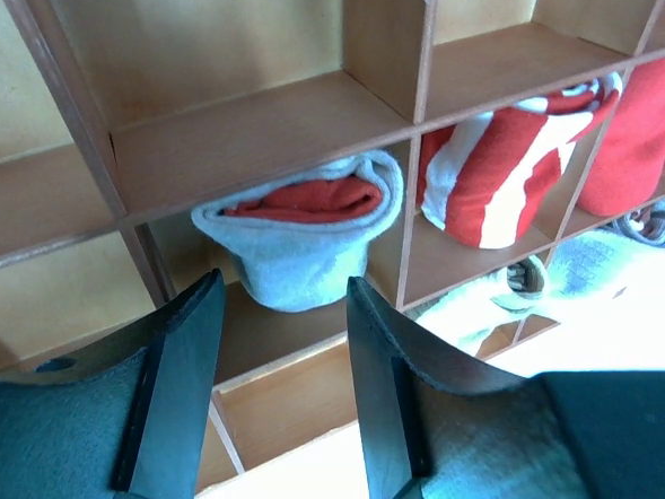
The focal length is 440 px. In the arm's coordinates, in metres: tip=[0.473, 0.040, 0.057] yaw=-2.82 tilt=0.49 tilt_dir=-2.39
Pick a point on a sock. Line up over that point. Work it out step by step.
Sock: pixel (626, 172)
Where the gripper would land: (284, 283)
Offset right in the image: about 0.156 m
Offset up in the image: about 0.009 m
Image right, in the arm's axes = (cos(yaw), sin(yaw)) = (cos(-2.82), sin(-2.82)) = (-0.949, -0.316)
Image up, in the arm's axes = (-sin(yaw), cos(yaw)) = (0.316, -0.949)
Move = offset right * image right + offset up * image up = 0.156 * (-0.949, -0.316) + 0.009 * (0.316, -0.949) = (-0.145, -0.058) m
Target = tip + move = (0.473, 0.040) + (-0.145, -0.058) = (0.328, -0.018) m
Distance to move = sqrt((-0.145)^2 + (-0.058)^2) = 0.156 m
Already lined up (within 0.02 m)? 0.156 >= 0.02, so no
